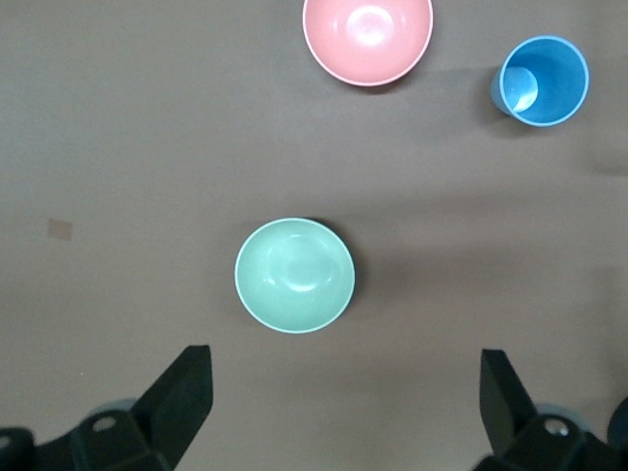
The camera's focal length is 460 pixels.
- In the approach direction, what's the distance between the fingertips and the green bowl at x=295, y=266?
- 387 millimeters
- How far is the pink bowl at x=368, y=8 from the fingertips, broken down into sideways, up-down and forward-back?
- 1 millimeter to the right, 221 millimeters up, 372 millimeters forward
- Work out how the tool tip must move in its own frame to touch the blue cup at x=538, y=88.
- 196 millimeters right, 135 millimeters up, 375 millimeters forward
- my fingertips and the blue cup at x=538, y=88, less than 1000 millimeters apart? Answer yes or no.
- yes
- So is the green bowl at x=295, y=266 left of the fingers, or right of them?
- left
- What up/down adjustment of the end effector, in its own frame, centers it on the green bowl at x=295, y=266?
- 77 millimeters down
